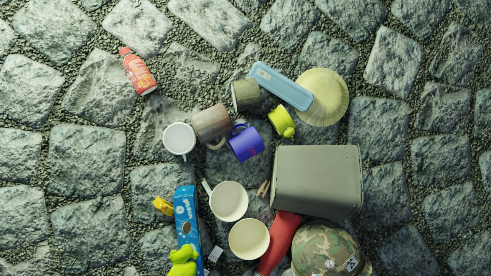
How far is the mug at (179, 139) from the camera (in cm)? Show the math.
Edges: (187, 123), (171, 152)
Physical size ~ 9.6 cm
Apparent size = sqrt((187 - 171)**2 + (152 - 123)**2) = 33 px
Focal length ~ 350 px
Depth = focal length * physical size / apparent size = 350 * 9.6 / 33 = 101.8 cm
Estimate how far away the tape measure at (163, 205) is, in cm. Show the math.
Edges: (152, 201), (174, 213)
Physical size ~ 7.1 cm
Apparent size = sqrt((174 - 152)**2 + (213 - 201)**2) = 25 px
Depth = focal length * physical size / apparent size = 350 * 7.1 / 25 = 99.4 cm
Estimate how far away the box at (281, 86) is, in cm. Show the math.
Edges: (251, 67), (311, 105)
Physical size ~ 21.1 cm
Apparent size = sqrt((311 - 251)**2 + (105 - 67)**2) = 71 px
Depth = focal length * physical size / apparent size = 350 * 21.1 / 71 = 104.0 cm
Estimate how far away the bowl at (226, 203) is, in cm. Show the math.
Edges: (228, 180), (228, 222)
Physical size ~ 12.0 cm
Apparent size = 222 - 180 = 42 px
Depth = focal length * physical size / apparent size = 350 * 12.0 / 42 = 100.0 cm
